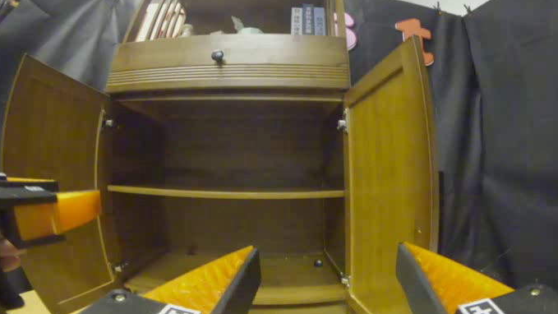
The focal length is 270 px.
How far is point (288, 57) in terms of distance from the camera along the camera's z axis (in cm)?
45.0

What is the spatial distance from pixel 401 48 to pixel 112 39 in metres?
0.922

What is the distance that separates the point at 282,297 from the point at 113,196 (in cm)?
38.0

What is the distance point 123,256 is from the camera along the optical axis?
43.7 centimetres

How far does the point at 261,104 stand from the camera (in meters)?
0.488

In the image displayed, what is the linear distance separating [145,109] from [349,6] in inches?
32.39

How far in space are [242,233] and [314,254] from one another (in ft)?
0.628

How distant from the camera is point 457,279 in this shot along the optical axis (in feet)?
0.300

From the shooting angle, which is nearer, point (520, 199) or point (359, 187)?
point (359, 187)

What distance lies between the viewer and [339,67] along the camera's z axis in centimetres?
44.4

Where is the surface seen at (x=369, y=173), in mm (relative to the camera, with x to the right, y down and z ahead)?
(112, 24, 313)

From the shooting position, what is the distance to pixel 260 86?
44.4 centimetres

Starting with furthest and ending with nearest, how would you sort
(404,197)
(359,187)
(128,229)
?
1. (128,229)
2. (359,187)
3. (404,197)

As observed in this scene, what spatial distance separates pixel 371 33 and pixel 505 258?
0.998m

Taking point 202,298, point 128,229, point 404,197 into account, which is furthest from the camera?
point 128,229

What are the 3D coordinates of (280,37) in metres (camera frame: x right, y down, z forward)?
(-0.004, -0.257, 0.455)

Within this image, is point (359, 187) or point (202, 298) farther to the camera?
point (359, 187)

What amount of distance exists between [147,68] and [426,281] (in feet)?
1.814

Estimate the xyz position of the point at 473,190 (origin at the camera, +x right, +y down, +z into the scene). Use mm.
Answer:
(631, 139, 685)

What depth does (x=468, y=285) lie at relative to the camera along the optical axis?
0.083m

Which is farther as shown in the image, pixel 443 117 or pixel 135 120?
pixel 443 117

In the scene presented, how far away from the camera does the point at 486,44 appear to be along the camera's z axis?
64.3 cm

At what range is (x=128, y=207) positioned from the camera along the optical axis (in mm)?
487
